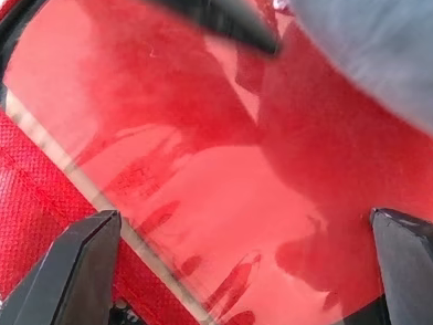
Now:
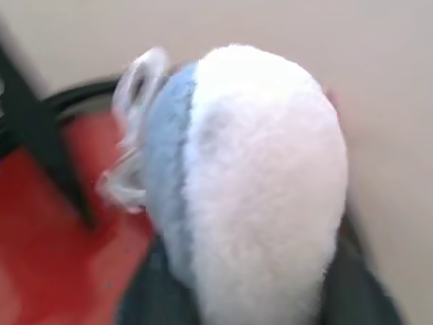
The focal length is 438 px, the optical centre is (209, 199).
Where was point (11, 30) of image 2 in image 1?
out of view
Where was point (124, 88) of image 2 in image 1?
out of view
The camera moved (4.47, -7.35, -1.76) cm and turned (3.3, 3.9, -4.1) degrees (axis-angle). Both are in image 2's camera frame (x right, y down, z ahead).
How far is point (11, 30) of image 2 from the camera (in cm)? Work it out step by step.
Match in image 1: out of view, so can't triangulate
Depth: about 20.9 cm
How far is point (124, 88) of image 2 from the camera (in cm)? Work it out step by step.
Match in image 1: out of view, so can't triangulate
Depth: about 17.5 cm
